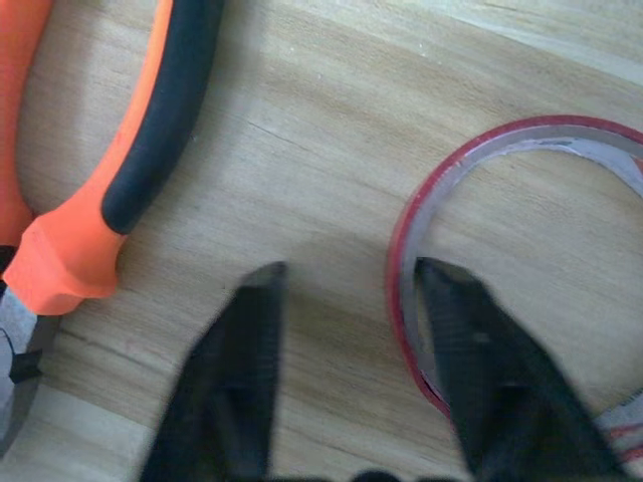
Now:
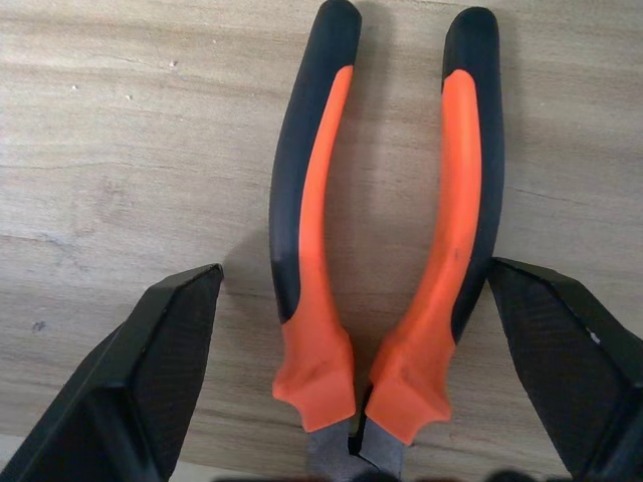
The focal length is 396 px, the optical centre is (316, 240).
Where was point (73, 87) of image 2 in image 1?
out of view
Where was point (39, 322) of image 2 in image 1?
out of view
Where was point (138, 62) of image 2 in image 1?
out of view
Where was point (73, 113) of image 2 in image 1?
out of view
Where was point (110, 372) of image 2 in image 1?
on the gripper
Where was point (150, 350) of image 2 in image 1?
on the gripper
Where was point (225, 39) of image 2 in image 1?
out of view
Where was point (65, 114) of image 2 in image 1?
out of view
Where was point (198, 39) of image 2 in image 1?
out of view
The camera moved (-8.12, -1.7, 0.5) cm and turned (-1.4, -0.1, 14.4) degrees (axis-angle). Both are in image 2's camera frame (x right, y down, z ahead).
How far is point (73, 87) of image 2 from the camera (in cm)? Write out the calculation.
In image 1: out of view, so can't triangulate
Depth by eye ≈ 11.1 cm
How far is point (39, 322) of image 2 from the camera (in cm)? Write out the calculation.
In image 1: out of view, so can't triangulate
Depth by eye ≈ 11.0 cm
